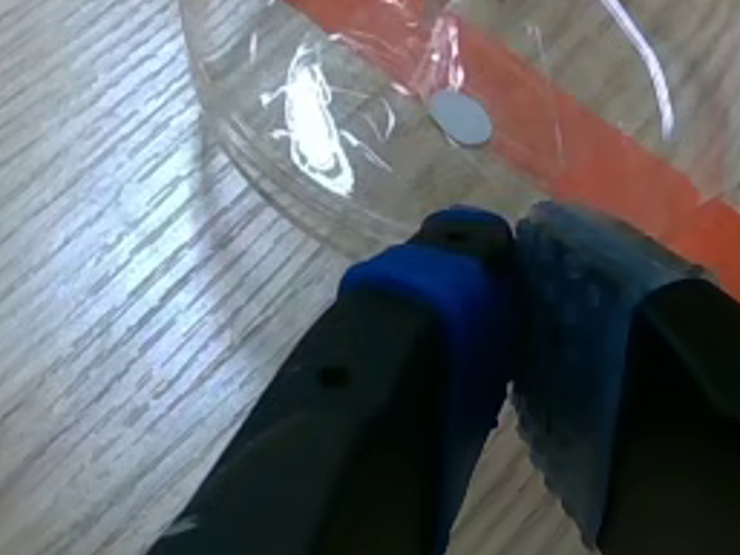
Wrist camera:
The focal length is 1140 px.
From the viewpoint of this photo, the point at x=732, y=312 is 10.0 cm away.
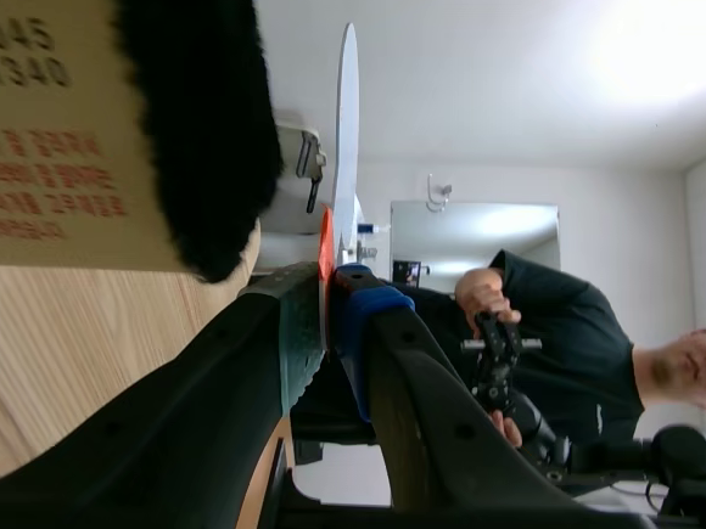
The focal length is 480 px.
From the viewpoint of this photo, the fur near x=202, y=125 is 11.7 cm away.
